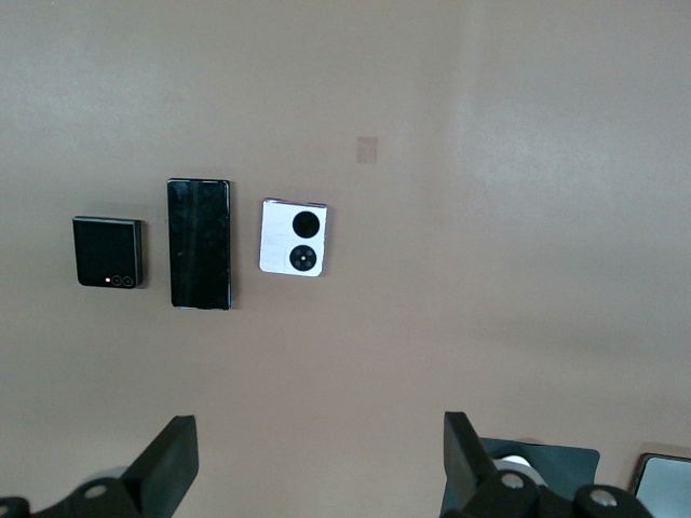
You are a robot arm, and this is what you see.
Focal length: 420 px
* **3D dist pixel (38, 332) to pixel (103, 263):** 5.5 inches
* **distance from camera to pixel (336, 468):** 22.7 inches
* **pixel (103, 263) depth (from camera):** 19.5 inches
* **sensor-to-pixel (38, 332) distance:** 20.8 inches
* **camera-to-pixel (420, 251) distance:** 20.1 inches
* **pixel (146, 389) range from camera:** 21.5 inches
